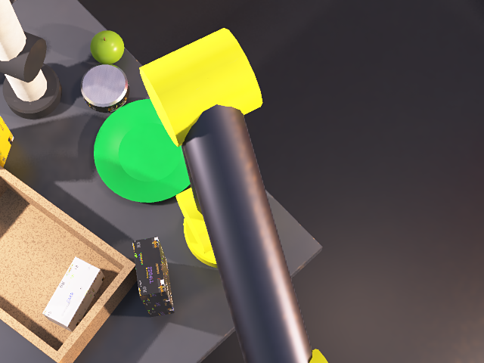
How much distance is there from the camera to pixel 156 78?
1205 millimetres

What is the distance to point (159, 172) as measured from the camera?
5.953ft

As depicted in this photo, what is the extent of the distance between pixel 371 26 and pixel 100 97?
4.240 feet

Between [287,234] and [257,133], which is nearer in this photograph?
[287,234]

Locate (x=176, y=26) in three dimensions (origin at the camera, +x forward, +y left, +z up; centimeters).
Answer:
(293.6, 18.7, 44.2)

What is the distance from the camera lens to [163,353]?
171.4cm

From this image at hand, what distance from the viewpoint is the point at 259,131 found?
2827 mm

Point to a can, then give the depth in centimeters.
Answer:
(105, 88), 183.6 centimeters

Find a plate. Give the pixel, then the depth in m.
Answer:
[139,155], 1.826 m

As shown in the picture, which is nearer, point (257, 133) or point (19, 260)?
point (19, 260)

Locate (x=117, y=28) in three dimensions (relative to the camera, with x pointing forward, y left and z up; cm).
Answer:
(293.8, 35.5, 43.8)

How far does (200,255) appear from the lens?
1733 millimetres

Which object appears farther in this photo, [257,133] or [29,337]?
[257,133]

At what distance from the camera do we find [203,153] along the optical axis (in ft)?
3.983

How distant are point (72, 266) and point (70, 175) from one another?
0.191m

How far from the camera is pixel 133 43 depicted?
2.922 m

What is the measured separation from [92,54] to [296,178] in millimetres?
1035

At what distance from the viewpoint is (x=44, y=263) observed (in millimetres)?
1766

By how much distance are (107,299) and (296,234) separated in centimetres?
34.5
